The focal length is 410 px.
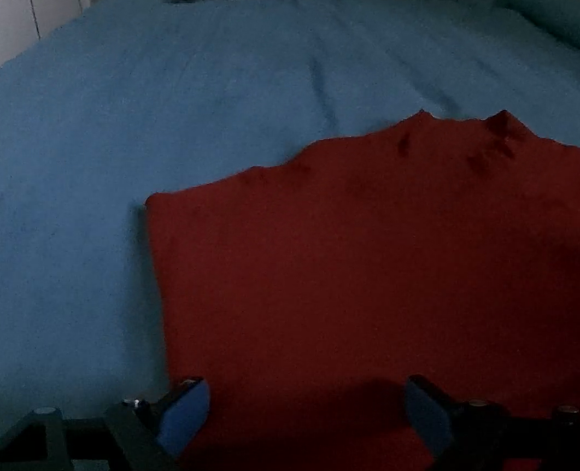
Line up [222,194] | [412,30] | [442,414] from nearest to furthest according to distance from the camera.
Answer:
[442,414], [222,194], [412,30]

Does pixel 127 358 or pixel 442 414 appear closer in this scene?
pixel 442 414

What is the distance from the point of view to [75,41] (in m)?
0.585

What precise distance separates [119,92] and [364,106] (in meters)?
0.250

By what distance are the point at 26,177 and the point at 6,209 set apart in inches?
1.60

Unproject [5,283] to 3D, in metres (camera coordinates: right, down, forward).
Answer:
(-0.171, 0.022, 0.200)

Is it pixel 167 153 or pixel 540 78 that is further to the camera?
pixel 540 78

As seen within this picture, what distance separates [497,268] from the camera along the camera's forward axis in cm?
18.6

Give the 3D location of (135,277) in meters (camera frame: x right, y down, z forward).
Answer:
(-0.079, 0.020, 0.197)

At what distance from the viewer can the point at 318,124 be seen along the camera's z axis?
11.74 inches

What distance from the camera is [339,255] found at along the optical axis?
7.65 inches

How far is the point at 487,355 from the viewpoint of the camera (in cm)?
15.3

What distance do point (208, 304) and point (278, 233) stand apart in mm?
53

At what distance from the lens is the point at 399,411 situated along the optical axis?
0.456 ft

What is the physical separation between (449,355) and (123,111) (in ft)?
1.107

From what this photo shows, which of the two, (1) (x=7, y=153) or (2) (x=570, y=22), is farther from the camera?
(2) (x=570, y=22)

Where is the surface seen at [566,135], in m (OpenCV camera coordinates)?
(0.242, -0.099, 0.297)

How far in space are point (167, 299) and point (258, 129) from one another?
0.164 m

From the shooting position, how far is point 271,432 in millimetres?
136

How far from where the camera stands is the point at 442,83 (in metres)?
0.361

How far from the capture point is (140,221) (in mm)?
229

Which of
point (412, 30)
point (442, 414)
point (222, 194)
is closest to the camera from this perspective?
point (442, 414)

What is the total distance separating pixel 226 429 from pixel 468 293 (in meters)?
0.123
